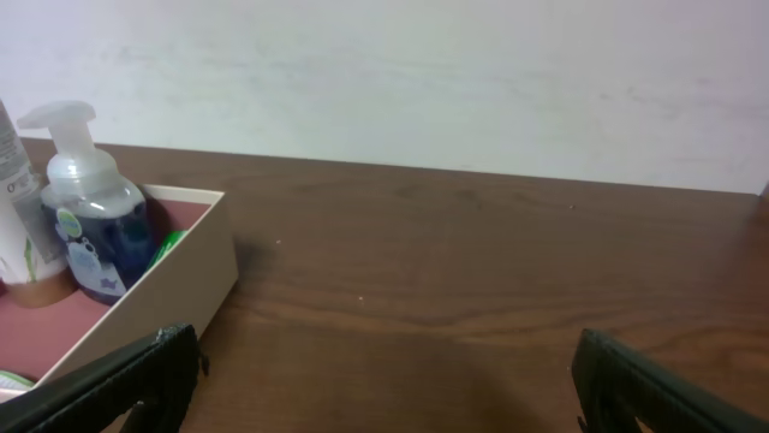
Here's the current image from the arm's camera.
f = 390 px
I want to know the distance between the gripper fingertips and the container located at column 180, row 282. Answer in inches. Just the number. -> 8.7
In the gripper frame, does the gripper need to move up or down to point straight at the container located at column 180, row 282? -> down
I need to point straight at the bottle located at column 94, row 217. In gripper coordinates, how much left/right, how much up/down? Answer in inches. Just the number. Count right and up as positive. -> -8.1, -1.7
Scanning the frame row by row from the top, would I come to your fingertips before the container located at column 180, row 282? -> no
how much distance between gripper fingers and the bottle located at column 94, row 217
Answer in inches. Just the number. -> 10.8
